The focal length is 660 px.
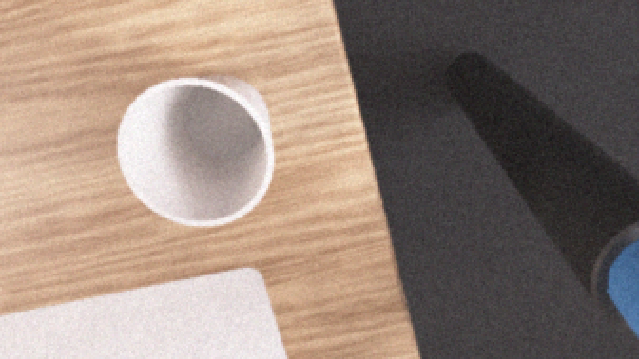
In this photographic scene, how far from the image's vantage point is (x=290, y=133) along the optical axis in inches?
17.26

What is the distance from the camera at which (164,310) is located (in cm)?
48.4

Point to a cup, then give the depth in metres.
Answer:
(198, 149), 0.440 metres

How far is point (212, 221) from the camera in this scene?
0.371m

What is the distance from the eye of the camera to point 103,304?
48.5cm

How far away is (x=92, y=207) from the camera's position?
0.462 meters

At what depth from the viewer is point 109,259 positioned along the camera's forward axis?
0.474 metres

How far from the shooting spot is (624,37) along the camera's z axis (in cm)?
115.3
